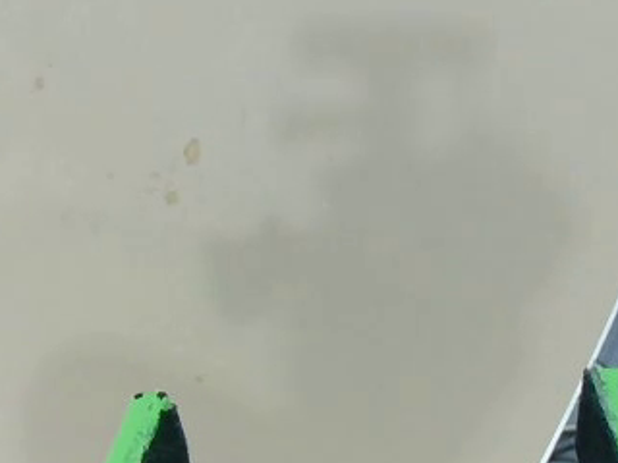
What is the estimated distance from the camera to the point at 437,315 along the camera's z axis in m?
0.337

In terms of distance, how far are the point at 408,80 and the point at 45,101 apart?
168 millimetres

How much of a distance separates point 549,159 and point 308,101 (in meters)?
0.118

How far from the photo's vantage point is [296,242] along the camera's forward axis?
32.7 centimetres

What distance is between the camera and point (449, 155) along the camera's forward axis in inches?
12.56

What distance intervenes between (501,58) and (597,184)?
0.079 meters

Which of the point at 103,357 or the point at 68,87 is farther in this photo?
the point at 103,357

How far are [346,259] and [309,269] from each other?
1.8cm

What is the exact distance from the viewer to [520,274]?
13.14 inches

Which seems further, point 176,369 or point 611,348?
point 611,348

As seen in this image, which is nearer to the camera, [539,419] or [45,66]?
[45,66]

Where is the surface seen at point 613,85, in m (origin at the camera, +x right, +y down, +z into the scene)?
(0.146, -0.071, 0.313)

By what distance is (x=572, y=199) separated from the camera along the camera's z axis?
32.5cm

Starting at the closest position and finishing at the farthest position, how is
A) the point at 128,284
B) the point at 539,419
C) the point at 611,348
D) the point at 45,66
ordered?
the point at 45,66 < the point at 128,284 < the point at 539,419 < the point at 611,348

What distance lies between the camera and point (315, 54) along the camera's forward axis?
0.308m

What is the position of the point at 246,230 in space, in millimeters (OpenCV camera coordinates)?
(-29, 0, 325)

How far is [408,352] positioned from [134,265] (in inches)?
5.51

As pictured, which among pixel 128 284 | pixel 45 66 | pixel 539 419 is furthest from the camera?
pixel 539 419

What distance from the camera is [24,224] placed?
32.0 centimetres

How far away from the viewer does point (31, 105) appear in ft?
1.012

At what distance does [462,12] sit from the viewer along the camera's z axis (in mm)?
304

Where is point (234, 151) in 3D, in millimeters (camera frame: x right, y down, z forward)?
(-34, -36, 316)

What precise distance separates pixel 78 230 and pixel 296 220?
0.342ft
